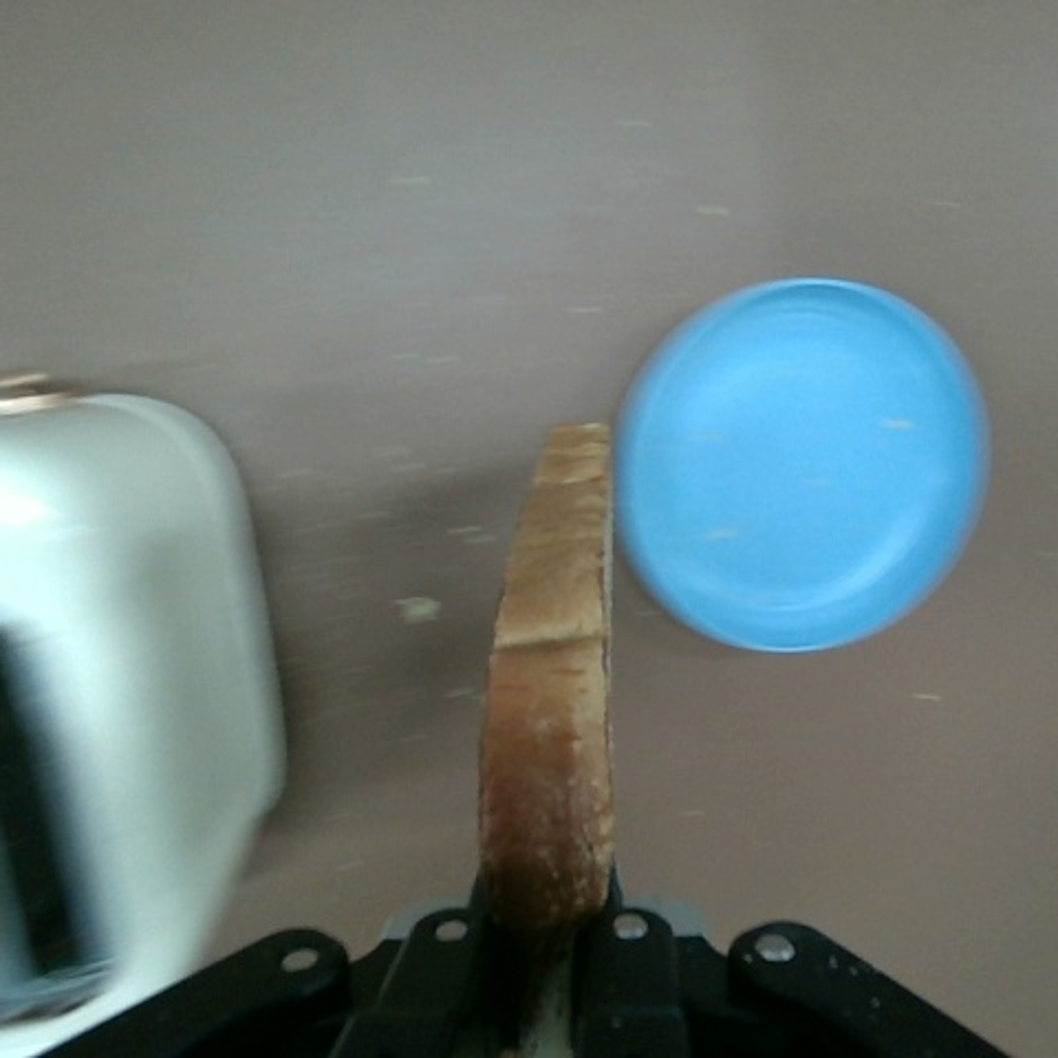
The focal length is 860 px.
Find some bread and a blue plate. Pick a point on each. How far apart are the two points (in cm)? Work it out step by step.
Bread: at (547, 783), depth ≈ 11.0 cm
Blue plate: at (803, 439), depth ≈ 46.4 cm
Gap in the image plane ≈ 14.3 cm
Depth gap = 46.4 - 11.0 = 35.4 cm
Total distance = sqrt(gap in the image plane^2 + depth gap^2) = sqrt(14.3^2 + 35.4^2) = 38.2 cm
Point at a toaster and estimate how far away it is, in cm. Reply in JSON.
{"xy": [87, 704], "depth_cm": 27.4}
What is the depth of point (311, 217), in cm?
40.1
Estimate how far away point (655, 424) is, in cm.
44.1
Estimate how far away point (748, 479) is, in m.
0.46
